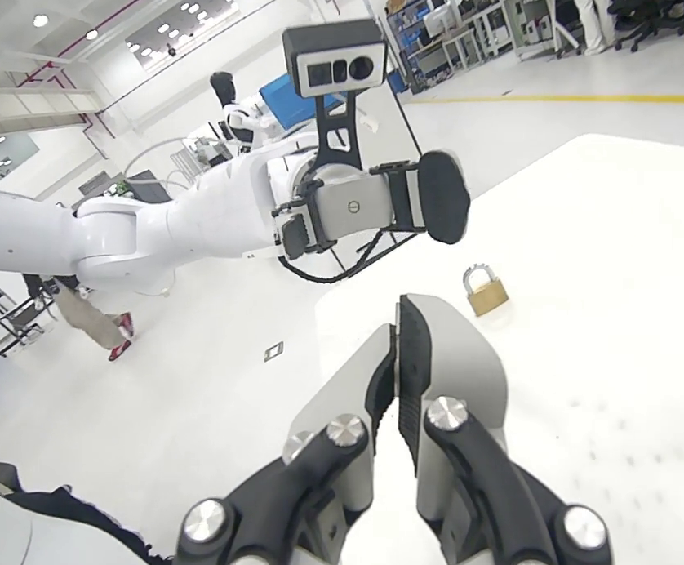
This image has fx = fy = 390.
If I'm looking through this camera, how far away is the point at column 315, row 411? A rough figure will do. Around 4 in
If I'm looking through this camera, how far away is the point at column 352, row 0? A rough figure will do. Around 236 in
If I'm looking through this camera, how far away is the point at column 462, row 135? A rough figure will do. Around 151 in
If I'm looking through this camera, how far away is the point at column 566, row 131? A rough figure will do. Around 105 in
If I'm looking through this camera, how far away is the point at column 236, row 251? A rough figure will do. Around 19 in
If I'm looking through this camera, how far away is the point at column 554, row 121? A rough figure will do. Around 115 in
